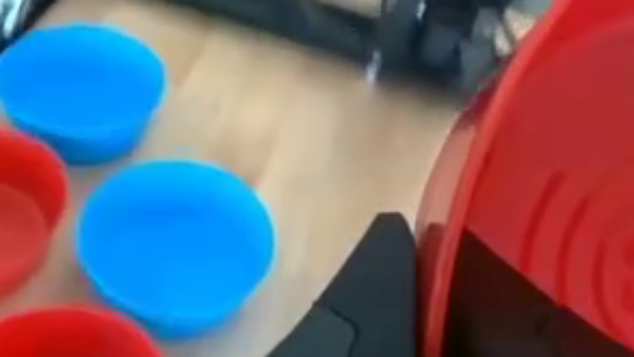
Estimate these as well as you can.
Which is more close to camera, pixel [360, 210] or pixel [503, 204]?
[1] pixel [503, 204]
[2] pixel [360, 210]
[1] pixel [503, 204]

Verify: pixel [163, 11] has smaller depth from the camera than pixel [440, 347].
[1] No
[2] Yes
[1] No

Estimate the camera's range to pixel [362, 57].
[1] 72.2cm
[2] 16.7cm
[3] 27.2cm
[4] 44.3cm
[1] 72.2cm

